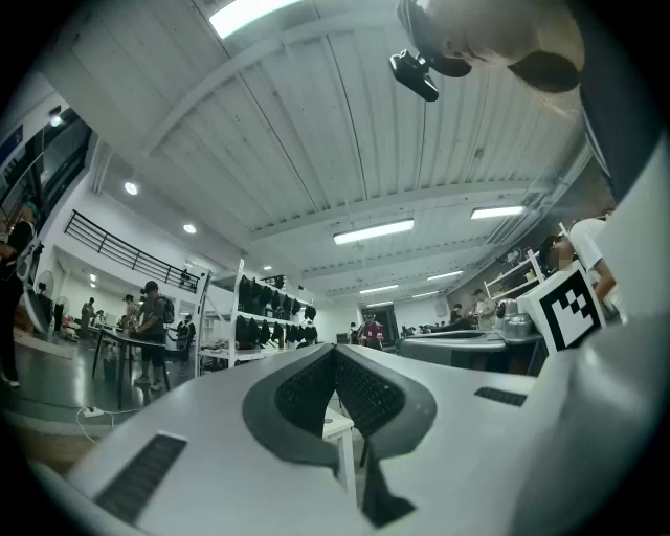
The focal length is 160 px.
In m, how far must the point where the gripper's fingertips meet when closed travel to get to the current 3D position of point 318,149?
1.907

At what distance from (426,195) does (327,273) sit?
292.2cm

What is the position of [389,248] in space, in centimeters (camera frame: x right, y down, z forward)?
(129.3, -43.6, 353.6)

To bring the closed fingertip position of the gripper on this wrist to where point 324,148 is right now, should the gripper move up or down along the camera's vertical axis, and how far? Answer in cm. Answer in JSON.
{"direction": "up", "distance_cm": 133.2}

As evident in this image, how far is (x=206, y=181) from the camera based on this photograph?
155.8cm

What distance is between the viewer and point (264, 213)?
2.244 meters

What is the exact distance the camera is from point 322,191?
200.2cm

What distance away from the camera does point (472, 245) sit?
3305 mm

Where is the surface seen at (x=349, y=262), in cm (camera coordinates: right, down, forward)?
(38.3, -13.2, 401.5)

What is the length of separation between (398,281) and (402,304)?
124.7 cm

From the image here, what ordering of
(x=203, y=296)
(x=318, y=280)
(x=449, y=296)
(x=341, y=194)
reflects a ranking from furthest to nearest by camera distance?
(x=449, y=296), (x=318, y=280), (x=341, y=194), (x=203, y=296)

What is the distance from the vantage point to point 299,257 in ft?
11.747

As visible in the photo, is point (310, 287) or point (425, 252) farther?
point (310, 287)

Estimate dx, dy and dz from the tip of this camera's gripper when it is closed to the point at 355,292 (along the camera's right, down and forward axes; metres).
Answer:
(0.677, 0.760, 4.914)

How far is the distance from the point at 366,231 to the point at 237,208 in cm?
196.9

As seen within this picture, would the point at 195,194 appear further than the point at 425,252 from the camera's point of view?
No

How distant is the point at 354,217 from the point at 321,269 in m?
2.228

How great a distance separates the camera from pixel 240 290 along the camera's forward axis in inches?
58.43

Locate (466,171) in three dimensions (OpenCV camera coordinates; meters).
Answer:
(1.871, -1.366, 1.645)

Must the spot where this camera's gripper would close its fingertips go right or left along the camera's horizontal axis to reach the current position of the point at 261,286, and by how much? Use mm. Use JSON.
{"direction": "left", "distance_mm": 895}

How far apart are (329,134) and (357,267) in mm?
3055

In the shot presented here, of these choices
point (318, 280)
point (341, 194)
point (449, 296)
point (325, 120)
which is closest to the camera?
point (325, 120)

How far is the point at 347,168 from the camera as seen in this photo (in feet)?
5.603

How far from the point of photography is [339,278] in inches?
183.04

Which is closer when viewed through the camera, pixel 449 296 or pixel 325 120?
pixel 325 120

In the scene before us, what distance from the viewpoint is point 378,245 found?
11.049 ft

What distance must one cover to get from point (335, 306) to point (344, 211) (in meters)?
4.158
